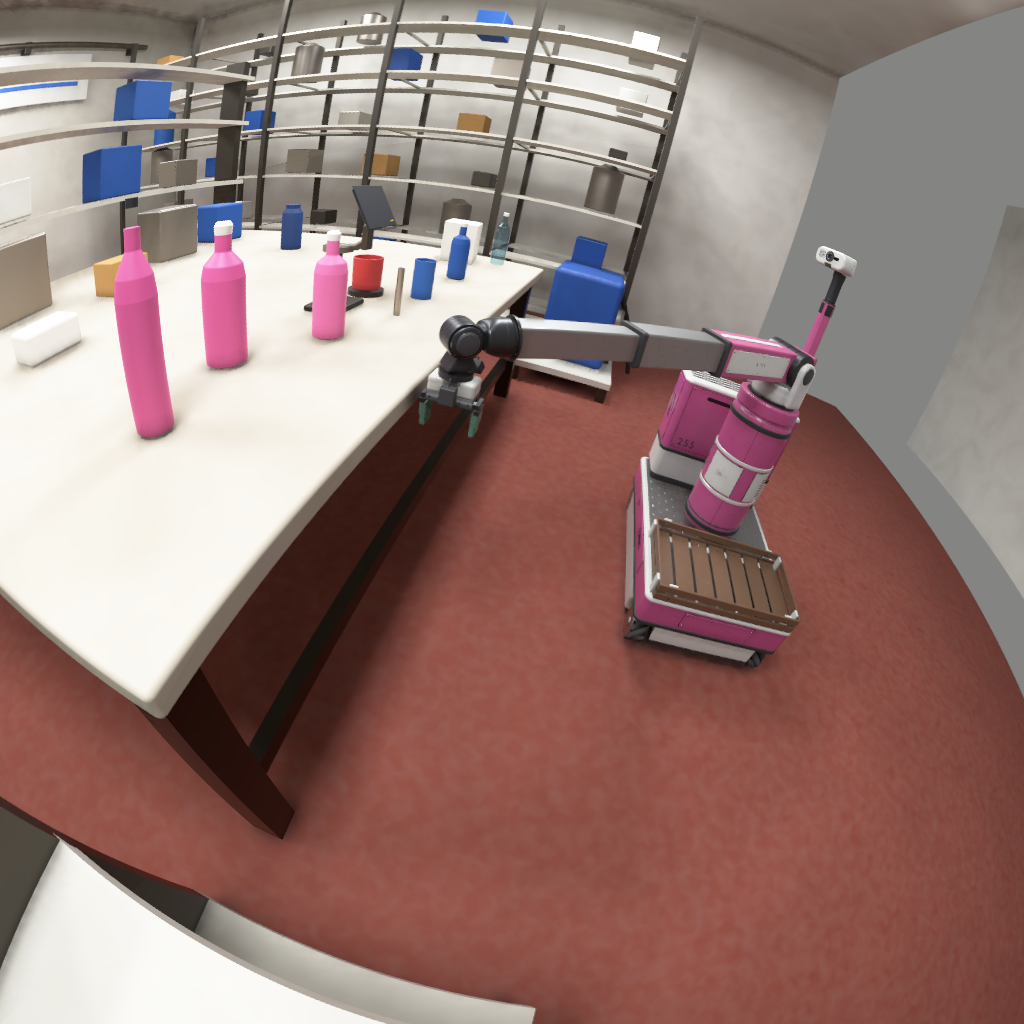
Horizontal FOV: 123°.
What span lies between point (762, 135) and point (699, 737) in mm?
4749

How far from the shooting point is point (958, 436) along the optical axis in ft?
11.959

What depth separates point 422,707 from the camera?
1.197m

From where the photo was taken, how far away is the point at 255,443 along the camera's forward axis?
26.17 inches

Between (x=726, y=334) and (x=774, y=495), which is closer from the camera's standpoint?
(x=726, y=334)

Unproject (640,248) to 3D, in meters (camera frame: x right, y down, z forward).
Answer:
(0.829, -1.700, 2.683)

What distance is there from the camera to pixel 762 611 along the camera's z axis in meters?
1.288

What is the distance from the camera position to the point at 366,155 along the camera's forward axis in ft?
8.444

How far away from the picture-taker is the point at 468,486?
2.005 metres

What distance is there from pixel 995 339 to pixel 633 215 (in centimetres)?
430.4

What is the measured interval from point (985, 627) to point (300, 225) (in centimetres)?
465.7

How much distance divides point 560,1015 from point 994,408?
5941mm

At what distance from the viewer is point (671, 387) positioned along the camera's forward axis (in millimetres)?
3562

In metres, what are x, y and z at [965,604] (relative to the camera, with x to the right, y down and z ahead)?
(3.018, 0.615, 2.113)

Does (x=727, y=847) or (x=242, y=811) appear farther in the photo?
(x=727, y=847)

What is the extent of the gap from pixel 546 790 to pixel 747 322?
454.9cm

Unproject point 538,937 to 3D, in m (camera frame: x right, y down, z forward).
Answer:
(0.059, 0.948, 0.765)

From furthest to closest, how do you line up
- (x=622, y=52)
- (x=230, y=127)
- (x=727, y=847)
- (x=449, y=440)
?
(x=230, y=127), (x=622, y=52), (x=449, y=440), (x=727, y=847)

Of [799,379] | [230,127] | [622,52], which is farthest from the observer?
[230,127]

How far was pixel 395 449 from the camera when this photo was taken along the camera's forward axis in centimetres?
211.6

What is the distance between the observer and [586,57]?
2.867 metres

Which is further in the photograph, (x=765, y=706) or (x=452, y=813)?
(x=765, y=706)

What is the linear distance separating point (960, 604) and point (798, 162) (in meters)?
3.941
